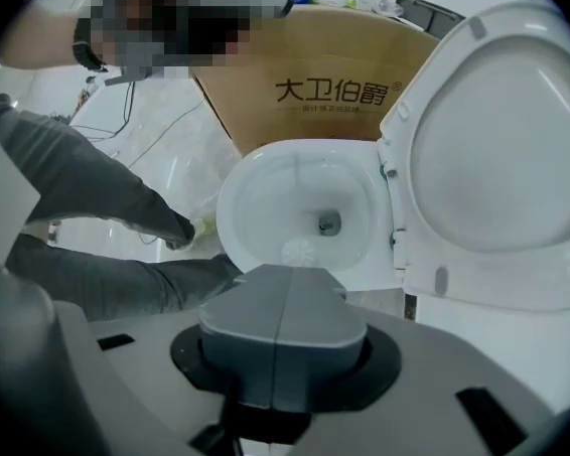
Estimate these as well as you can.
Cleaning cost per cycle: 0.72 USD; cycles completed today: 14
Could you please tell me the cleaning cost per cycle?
The cleaning cost is 0.72 USD per cycle.
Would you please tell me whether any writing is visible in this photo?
Yes, there is.
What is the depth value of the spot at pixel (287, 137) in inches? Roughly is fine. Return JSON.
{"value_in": 22}
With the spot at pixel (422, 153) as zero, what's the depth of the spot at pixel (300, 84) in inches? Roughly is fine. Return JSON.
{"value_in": 6}
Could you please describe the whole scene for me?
The view looks down on a white toilet with its lid and seat raised, with a grey and black device in the foreground. A brown cardboard box with dark Chinese characters stands beside the toilet. On the left, someone's legs in grey trousers can be seen on a pale, shiny floor, with some cables nearby.
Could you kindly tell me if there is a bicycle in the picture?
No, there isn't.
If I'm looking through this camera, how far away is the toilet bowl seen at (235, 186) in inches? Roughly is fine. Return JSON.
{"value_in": 14}
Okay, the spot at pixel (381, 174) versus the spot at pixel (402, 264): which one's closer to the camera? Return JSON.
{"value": "spot at pixel (402, 264)"}
